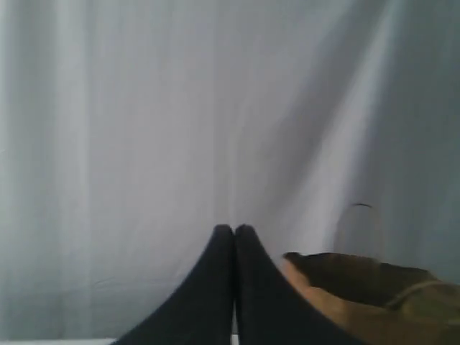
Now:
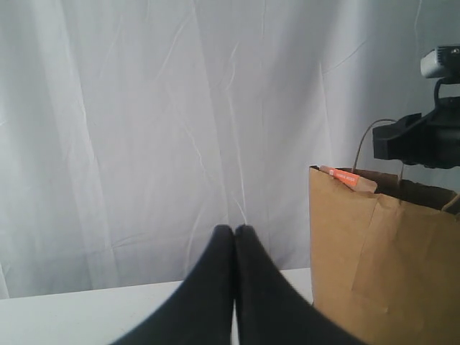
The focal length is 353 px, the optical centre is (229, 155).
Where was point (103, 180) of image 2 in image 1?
[90, 219]
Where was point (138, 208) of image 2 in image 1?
[122, 251]
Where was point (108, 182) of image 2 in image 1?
[95, 222]
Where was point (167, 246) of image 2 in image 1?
[147, 292]
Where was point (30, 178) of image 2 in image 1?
[15, 210]
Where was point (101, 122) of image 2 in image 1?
[96, 161]
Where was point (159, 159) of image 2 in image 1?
[150, 203]
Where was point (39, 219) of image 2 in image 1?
[19, 252]
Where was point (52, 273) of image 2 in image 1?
[25, 308]
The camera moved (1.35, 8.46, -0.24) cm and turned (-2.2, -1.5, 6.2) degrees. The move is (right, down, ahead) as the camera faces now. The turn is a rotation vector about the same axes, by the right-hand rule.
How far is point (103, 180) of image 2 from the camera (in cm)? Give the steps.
In image 1: (90, 219)
Lens distortion: small
Without the rotation = (90, 219) rotated by (2.2, 1.5, -6.2) degrees = (108, 218)
Shift in y = 218 - 180 = 38 px
Pixels from centre = 218 - 155 = 63 px
Depth = (focal length * move down - pixels from centre * move ahead) / shift = (353 * 8.46 - 63 * (-0.24)) / 38 = (2986.38 - (-15.12)) / 38 = 3001.5 / 38 = 79.0 cm
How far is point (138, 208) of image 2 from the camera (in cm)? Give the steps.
In image 1: (122, 251)
Lens distortion: small
Without the rotation = (122, 251) rotated by (2.2, 1.5, -6.2) degrees = (143, 246)
Shift in y = 246 - 208 = 38 px
Pixels from centre = 246 - 155 = 91 px
Depth = (focal length * move down - pixels from centre * move ahead) / shift = (353 * 8.46 - 91 * (-0.24)) / 38 = (2986.38 - (-21.84)) / 38 = 3008.22 / 38 = 79.2 cm
